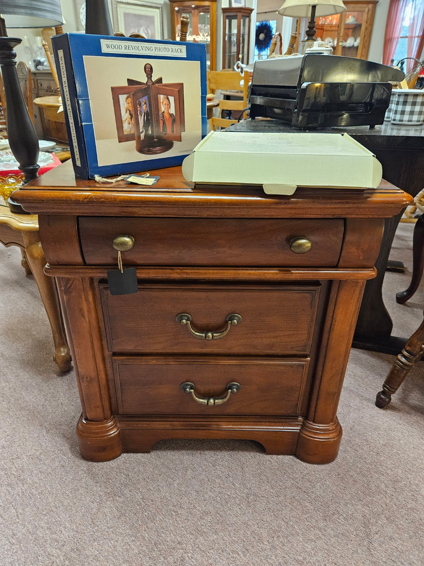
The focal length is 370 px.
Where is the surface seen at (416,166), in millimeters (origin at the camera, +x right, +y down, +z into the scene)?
(634, -360, 1142)

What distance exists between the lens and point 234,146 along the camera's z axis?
0.65 metres

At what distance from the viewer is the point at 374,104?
1.04 m

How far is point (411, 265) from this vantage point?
81.0 inches

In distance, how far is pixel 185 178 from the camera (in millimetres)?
661

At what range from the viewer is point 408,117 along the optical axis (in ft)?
3.95

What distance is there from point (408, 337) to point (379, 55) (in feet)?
21.8

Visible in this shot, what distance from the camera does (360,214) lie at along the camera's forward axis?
2.16ft

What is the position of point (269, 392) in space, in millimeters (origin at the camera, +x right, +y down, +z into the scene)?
(140, 265, 890)

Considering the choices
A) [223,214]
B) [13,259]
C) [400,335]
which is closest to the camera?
[223,214]

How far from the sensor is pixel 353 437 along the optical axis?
1.04 m

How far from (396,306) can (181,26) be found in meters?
1.41

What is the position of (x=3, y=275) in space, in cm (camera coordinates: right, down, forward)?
(-110, -4, 194)

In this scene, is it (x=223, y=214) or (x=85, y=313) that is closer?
(x=223, y=214)

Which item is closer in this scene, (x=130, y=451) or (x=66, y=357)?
(x=130, y=451)

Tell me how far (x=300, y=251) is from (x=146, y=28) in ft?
18.7

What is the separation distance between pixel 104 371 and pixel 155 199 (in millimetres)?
442

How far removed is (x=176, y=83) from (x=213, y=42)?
5.48 m

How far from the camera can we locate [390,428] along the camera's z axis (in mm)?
1078

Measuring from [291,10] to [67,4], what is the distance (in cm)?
388

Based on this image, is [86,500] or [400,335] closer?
[86,500]

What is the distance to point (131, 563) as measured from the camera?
29.6 inches

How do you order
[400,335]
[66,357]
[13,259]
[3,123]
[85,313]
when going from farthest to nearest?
[3,123]
[13,259]
[400,335]
[66,357]
[85,313]
